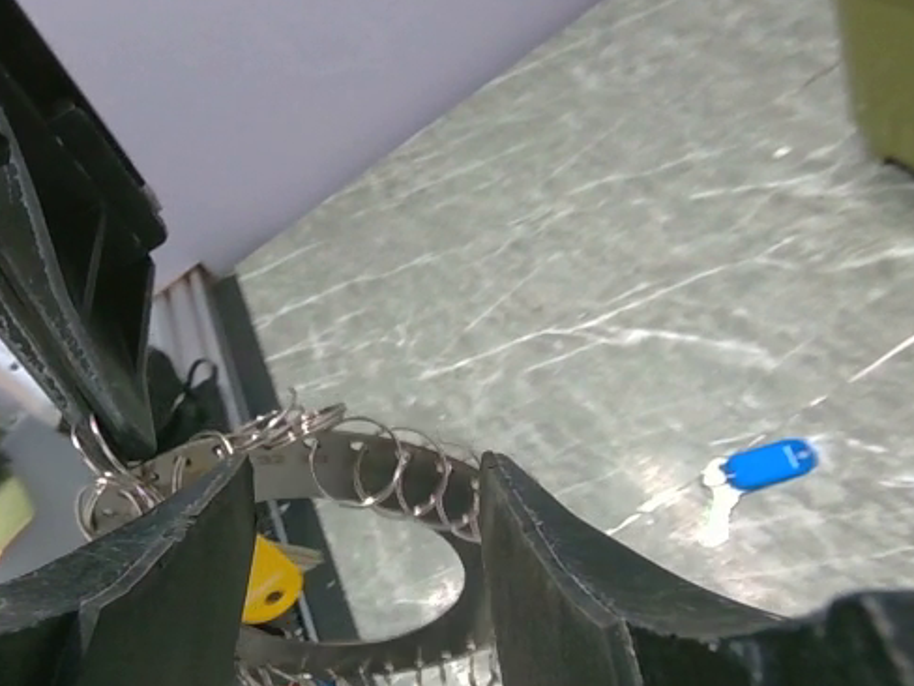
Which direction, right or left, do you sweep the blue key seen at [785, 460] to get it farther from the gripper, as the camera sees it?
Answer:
right
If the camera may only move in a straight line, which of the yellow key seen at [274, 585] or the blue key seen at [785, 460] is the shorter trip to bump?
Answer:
the yellow key
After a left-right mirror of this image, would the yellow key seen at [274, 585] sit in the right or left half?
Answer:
right
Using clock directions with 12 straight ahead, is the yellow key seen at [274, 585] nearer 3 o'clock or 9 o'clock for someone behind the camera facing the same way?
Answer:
9 o'clock
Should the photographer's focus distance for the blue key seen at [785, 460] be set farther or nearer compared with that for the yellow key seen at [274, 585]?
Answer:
farther
